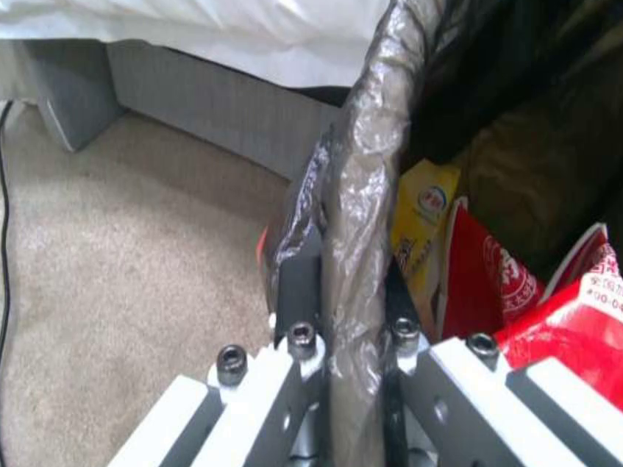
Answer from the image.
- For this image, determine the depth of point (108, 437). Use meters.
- Approx. 0.423 metres.
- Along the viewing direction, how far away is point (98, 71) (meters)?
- Approx. 0.677 metres.
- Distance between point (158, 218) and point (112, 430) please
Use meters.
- Approx. 0.275 metres.
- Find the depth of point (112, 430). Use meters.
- Approx. 0.427 metres.
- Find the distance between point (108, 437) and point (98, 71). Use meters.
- Approx. 0.518 metres.
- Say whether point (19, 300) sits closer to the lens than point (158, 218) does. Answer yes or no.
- Yes.
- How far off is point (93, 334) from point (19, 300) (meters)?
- Approx. 0.126 metres.
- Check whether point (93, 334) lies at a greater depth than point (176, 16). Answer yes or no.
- Yes.
